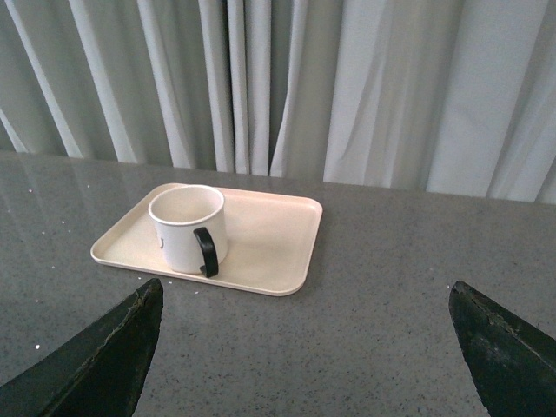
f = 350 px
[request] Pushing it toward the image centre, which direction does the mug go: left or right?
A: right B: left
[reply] A
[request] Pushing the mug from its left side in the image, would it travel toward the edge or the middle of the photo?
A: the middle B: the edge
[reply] A
